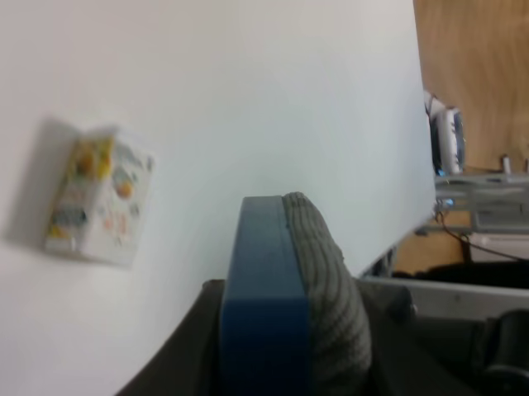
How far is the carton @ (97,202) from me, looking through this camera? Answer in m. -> 0.296 metres.
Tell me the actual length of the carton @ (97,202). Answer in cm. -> 8.2 centimetres.
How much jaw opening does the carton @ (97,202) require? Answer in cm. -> 5.3 centimetres.
